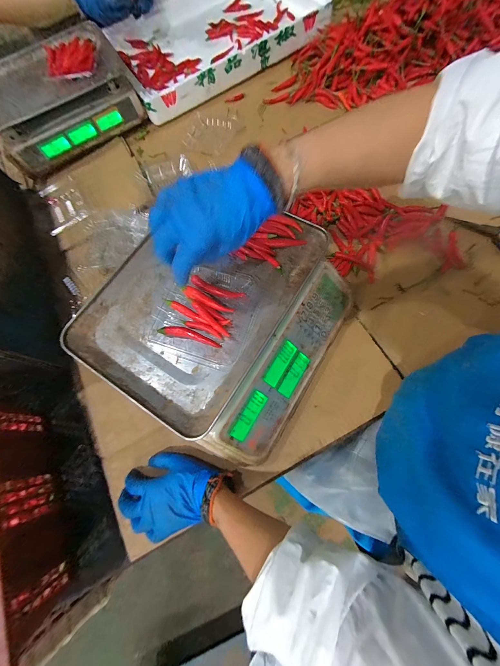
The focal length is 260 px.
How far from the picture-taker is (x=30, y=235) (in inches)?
20.65

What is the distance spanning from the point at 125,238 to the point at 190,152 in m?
0.261

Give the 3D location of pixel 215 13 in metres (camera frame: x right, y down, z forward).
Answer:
(-0.092, -0.855, 0.689)

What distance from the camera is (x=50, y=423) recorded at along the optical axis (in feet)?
1.430

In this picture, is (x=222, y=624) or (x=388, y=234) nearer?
(x=388, y=234)

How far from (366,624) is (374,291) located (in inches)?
16.51

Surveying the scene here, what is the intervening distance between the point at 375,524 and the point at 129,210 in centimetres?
70.7

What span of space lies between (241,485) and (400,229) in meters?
0.521

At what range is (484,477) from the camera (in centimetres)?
16.2

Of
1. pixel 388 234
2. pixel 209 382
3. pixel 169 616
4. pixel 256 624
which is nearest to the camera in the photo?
pixel 256 624

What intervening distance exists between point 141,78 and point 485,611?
40.45 inches

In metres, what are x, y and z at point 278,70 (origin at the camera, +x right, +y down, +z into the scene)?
(0.071, -0.656, 0.643)

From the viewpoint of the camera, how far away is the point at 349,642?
18.0 centimetres

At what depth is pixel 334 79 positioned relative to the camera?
58.0 centimetres

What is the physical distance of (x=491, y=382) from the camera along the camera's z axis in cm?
19.5

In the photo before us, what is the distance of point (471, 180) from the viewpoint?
221 millimetres

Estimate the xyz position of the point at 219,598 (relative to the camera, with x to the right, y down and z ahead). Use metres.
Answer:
(-0.129, 1.111, 1.077)

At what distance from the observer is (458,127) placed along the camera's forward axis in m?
0.210

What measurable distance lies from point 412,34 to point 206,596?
6.169 feet

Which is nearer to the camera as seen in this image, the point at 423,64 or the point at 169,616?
the point at 423,64

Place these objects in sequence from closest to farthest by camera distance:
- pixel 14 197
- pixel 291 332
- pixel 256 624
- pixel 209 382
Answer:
pixel 256 624 → pixel 209 382 → pixel 291 332 → pixel 14 197

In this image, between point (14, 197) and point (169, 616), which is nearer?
point (14, 197)

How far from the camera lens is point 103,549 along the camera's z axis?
1.263 ft
